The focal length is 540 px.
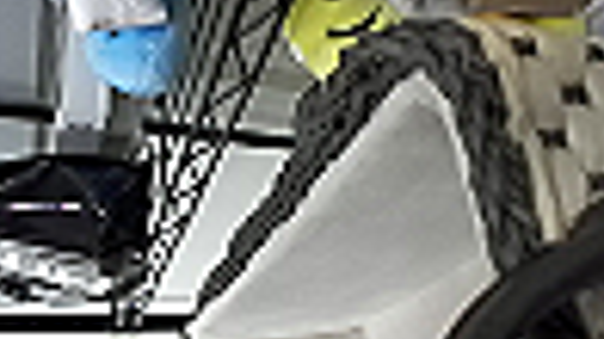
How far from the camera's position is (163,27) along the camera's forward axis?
0.350 metres

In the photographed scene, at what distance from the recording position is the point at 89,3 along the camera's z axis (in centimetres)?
32.4

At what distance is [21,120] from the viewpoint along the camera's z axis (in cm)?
82.3

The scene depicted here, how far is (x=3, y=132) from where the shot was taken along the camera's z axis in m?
0.852

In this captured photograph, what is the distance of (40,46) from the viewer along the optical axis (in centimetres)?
71.8

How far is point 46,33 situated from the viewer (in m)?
0.704

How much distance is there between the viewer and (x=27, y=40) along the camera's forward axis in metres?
0.709

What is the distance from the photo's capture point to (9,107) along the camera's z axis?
2.642 feet
